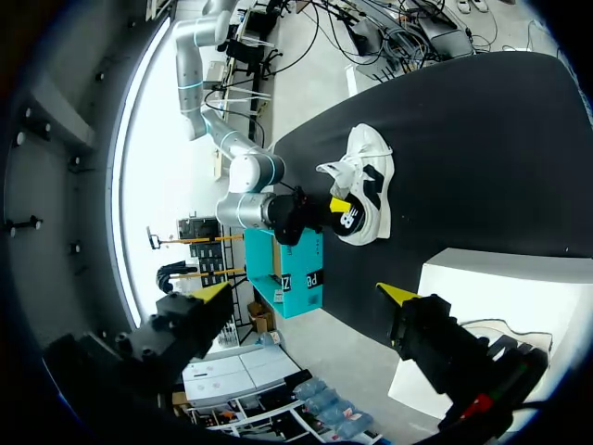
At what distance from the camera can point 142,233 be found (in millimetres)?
2335

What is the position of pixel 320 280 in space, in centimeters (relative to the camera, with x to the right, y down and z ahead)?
(5.7, 22.3, 64.6)

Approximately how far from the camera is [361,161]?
0.398 m

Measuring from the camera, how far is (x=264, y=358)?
2.628 meters

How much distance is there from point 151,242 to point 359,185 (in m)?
2.526

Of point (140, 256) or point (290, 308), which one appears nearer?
point (290, 308)

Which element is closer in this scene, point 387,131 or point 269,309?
point 387,131

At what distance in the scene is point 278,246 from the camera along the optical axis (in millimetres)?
927

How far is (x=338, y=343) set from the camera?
171.7 centimetres

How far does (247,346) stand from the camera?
9.210 feet

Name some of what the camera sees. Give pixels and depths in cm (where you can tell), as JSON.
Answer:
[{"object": "white shoe", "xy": [366, 185], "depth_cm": 39.0}, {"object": "white shoebox", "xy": [491, 279]}, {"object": "teal cardboard box", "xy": [296, 269], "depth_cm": 59.1}]

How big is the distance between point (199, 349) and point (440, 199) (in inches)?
16.45

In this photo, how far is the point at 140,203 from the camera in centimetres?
229.9

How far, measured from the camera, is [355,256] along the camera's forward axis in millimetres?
528

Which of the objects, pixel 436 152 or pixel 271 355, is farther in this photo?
pixel 271 355

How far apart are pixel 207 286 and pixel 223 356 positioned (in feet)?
4.499

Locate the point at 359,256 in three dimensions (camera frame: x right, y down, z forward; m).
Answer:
(0.153, 0.112, 0.516)

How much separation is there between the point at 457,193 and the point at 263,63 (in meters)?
3.719
